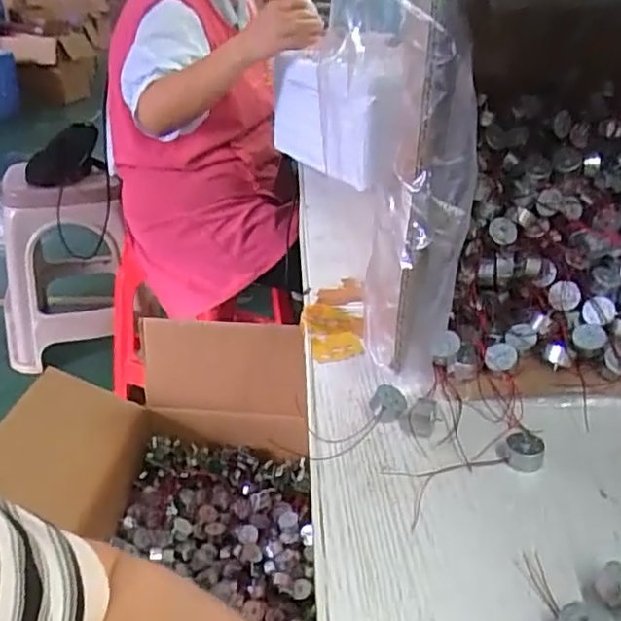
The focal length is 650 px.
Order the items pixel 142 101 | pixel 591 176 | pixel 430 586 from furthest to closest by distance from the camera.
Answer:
pixel 142 101 > pixel 591 176 > pixel 430 586

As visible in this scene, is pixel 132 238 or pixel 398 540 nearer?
pixel 398 540

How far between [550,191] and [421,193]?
174mm

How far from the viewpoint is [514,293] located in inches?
21.49

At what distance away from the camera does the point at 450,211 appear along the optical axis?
15.87 inches

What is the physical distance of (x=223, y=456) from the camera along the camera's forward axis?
86.2cm

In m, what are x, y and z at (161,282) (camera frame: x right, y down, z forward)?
(-0.329, -0.061, 1.431)

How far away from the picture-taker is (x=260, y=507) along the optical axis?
80.3 centimetres

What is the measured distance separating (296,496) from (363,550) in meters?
0.494

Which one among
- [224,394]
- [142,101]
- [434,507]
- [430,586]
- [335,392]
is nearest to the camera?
[430,586]

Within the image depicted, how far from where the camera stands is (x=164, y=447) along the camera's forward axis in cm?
85.0

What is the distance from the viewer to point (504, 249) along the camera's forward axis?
0.522 m

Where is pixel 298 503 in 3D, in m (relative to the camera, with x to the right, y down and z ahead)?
(-0.016, 0.249, 0.837)

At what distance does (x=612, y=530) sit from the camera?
0.363 meters

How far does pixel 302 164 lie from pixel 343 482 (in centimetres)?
73.2

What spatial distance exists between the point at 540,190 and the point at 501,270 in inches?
2.73

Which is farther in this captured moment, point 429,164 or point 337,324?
point 337,324

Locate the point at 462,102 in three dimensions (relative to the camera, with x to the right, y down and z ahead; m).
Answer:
(0.089, -0.121, 0.378)

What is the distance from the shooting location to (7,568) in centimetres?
23.3

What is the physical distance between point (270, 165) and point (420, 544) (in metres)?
1.050

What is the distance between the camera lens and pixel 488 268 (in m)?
0.523

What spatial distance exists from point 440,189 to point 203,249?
965 millimetres

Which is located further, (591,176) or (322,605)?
(591,176)
